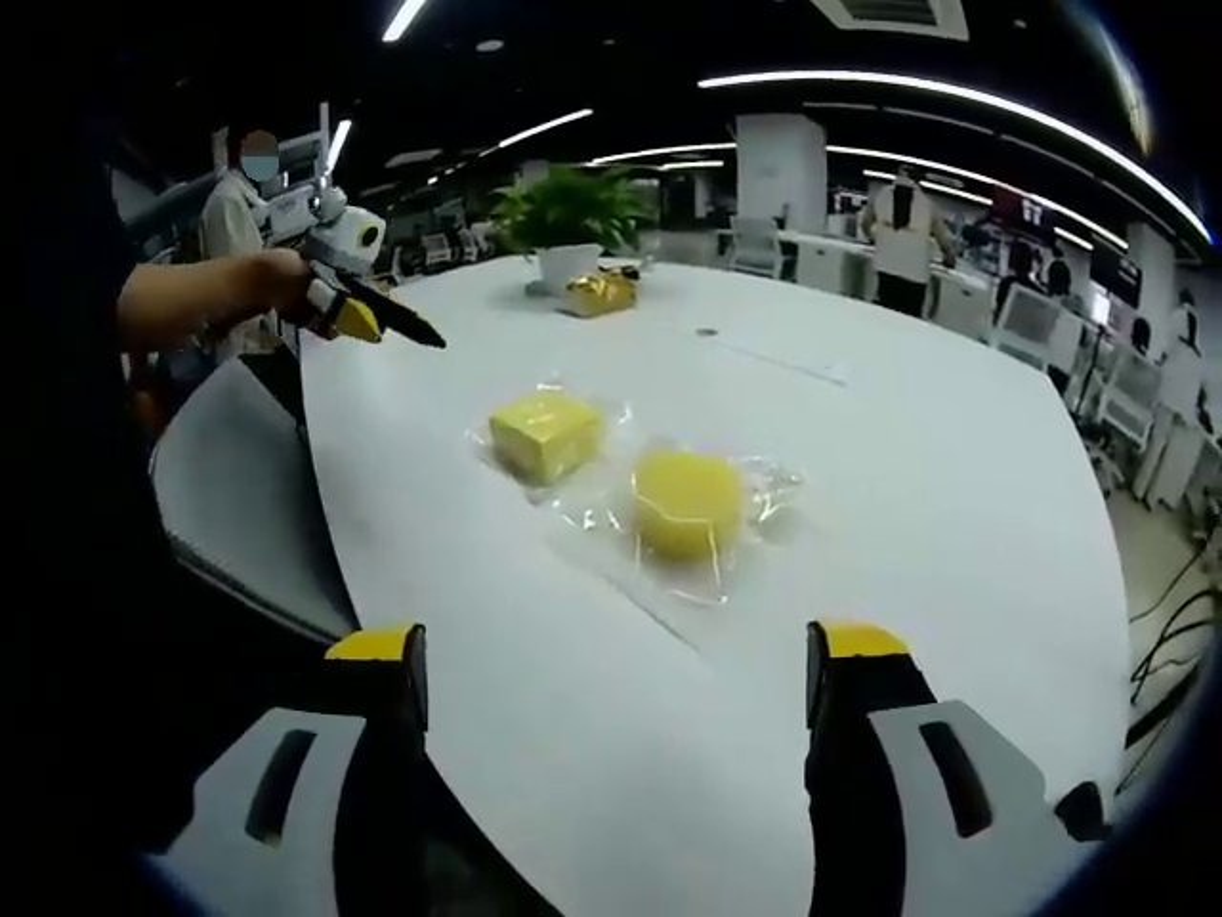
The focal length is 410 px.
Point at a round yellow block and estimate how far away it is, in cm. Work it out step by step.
Position in the image: (684, 495)
Edge pixels: (634, 505), (739, 505)
Apparent size = 739 − 634 = 105 px
Physical size ≈ 6.9 cm
Distance = focal length × physical size / apparent size = 410 × 6.9 / 105 = 26.9 cm
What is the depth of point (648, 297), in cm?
87.9
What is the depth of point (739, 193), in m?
4.412
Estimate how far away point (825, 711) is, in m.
0.065
